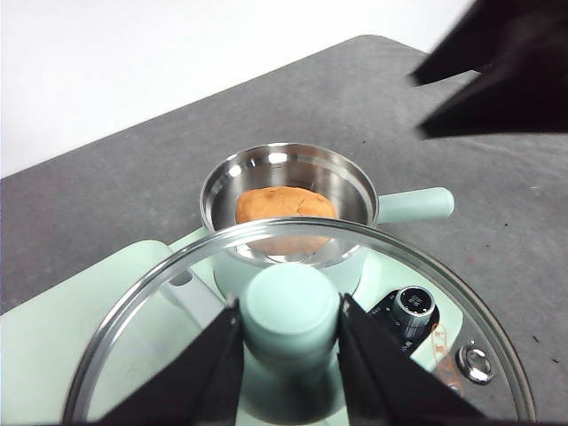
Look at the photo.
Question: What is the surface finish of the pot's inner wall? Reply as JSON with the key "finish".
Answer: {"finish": "shiny metallic"}

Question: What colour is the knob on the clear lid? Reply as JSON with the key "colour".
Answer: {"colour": "mint green"}

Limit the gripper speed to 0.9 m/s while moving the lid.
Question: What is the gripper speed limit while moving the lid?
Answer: The gripper speed limit is 0.9 m/s.

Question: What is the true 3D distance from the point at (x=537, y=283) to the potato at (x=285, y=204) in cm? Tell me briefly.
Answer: About 32.4cm, straight-line.

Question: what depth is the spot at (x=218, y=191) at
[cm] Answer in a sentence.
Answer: The spot at (x=218, y=191) sits about 36.3cm away.

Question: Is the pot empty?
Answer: No, there is an orange-brown item inside the pot.

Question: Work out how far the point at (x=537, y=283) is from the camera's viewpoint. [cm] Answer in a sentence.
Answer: Its depth is about 46.5cm.

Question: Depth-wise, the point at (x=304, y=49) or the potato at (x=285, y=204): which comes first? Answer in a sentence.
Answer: The potato at (x=285, y=204) is closer.

